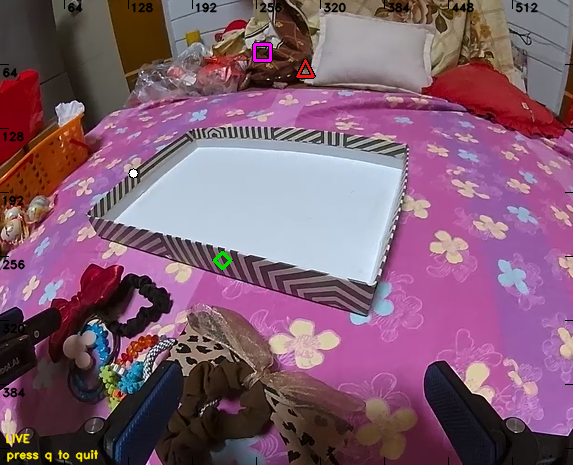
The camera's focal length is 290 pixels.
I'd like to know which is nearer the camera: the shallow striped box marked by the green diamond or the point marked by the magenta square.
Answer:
shallow striped box marked by the green diamond
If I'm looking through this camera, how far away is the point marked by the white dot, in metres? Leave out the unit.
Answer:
0.343
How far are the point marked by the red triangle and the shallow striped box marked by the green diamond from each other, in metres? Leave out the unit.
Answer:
0.887
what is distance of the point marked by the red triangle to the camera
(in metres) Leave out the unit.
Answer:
0.867
